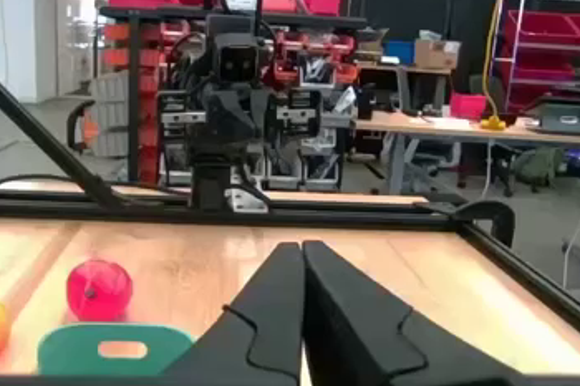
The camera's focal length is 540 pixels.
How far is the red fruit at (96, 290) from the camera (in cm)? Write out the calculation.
Physical size ≈ 5.8 cm
Endpoints: (67, 290), (131, 290)
Apparent size = 131 - 67 = 64 px
Depth = focal length × physical size / apparent size = 540 × 5.8 / 64 = 48.9 cm
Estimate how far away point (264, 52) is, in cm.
60.1
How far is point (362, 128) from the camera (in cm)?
221.5
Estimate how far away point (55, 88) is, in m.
5.081
